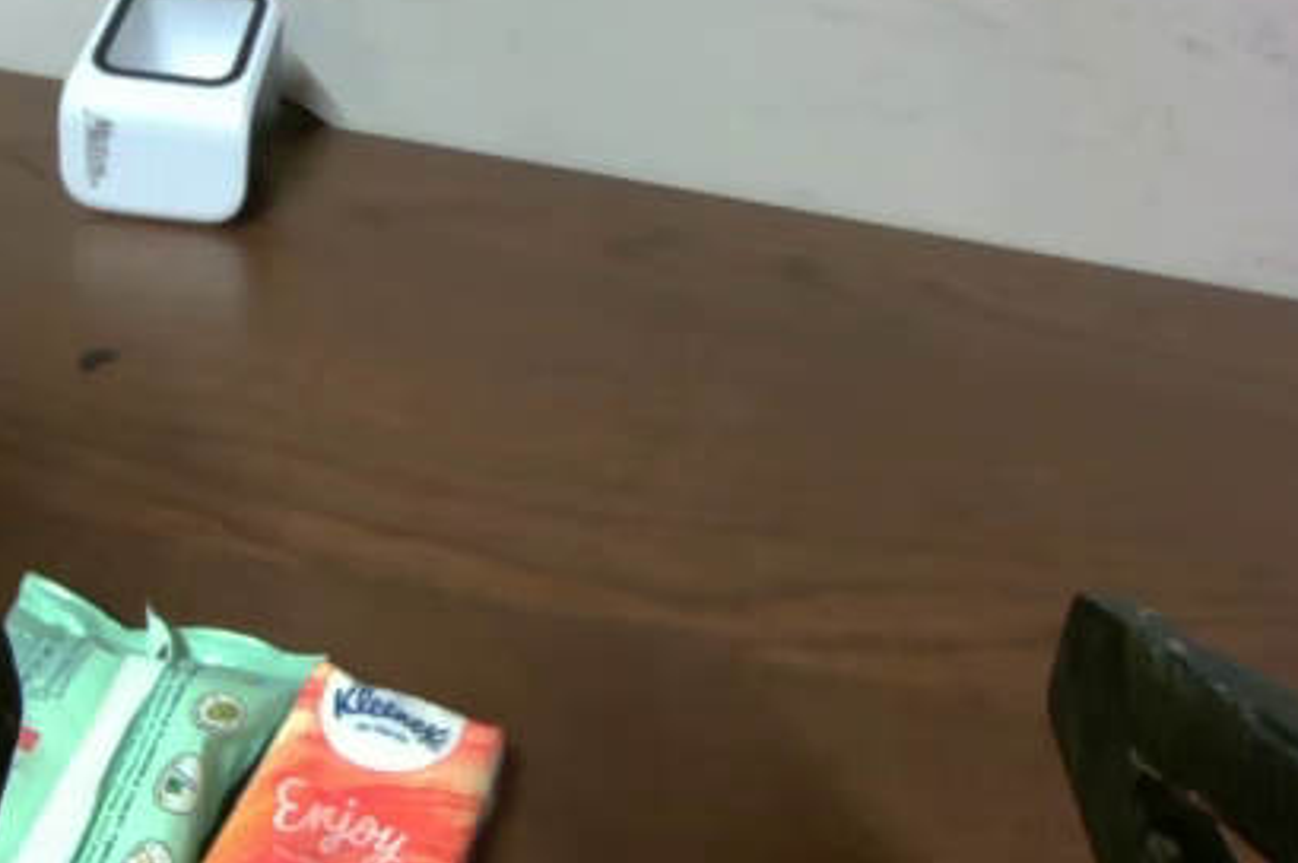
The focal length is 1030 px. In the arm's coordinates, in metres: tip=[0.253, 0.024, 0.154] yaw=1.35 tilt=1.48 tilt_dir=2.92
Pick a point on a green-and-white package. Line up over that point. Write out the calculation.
Green-and-white package: at (157, 702)
Going straight down, the gripper lands: below the image
Offset right in the image ≈ -0.071 m
Offset up in the image ≈ 0.095 m
Image right, in the arm's axes = (cos(yaw), sin(yaw)) = (cos(1.35), sin(1.35)) = (0.219, 0.976)
Image up, in the arm's axes = (-sin(yaw), cos(yaw)) = (-0.976, 0.219)
Move = offset right × image right + offset up × image up = -0.071 × (0.219, 0.976) + 0.095 × (-0.976, 0.219) = (-0.108, -0.048) m
New position = tip + move = (0.253, 0.024) + (-0.108, -0.048) = (0.145, -0.024) m
Distance to move = √((-0.108)² + (-0.048)²) = 0.118 m
Lined up already (within 0.02 m)? 0.118 ≥ 0.02, so no
